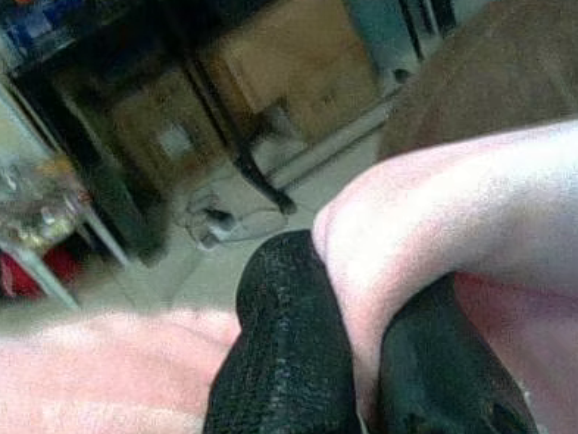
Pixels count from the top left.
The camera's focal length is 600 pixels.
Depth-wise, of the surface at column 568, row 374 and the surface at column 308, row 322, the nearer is the surface at column 308, row 322.
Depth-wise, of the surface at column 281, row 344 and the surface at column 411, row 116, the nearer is the surface at column 281, row 344.
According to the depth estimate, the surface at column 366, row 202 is 74 millimeters from the camera.
